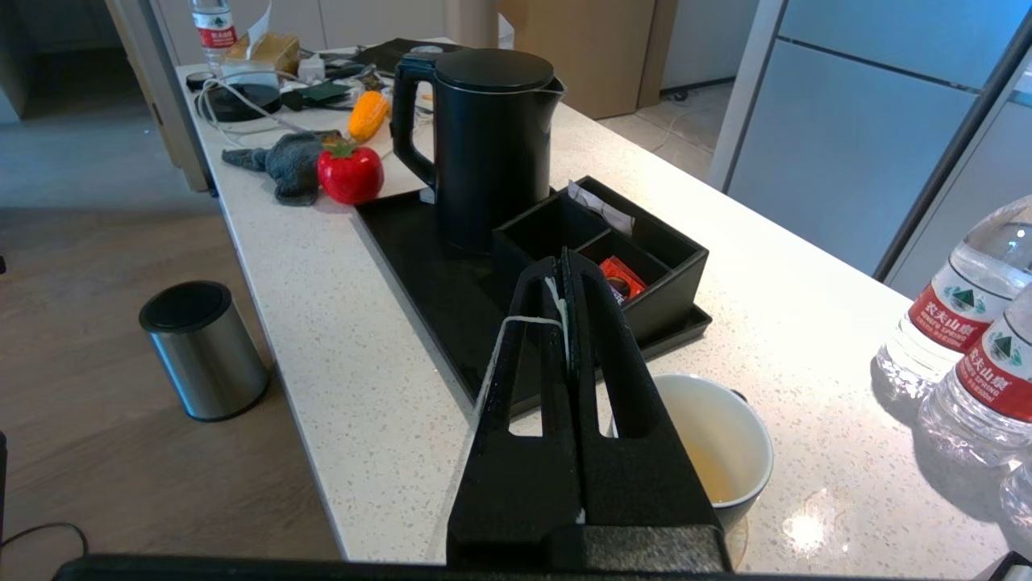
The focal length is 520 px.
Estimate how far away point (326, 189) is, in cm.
67.1
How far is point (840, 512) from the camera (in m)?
0.361
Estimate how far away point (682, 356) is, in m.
0.475
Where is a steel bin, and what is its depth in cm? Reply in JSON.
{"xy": [203, 348], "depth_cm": 132.2}
